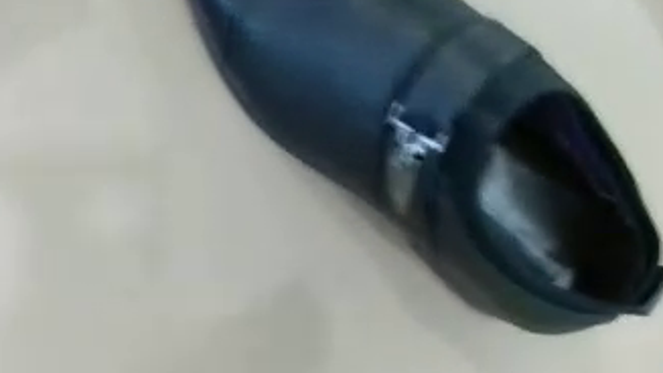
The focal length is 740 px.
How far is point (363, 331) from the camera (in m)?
0.340
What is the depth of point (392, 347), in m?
0.345
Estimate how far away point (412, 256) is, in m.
0.348
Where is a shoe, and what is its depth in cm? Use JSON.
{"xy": [355, 59], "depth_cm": 27.2}
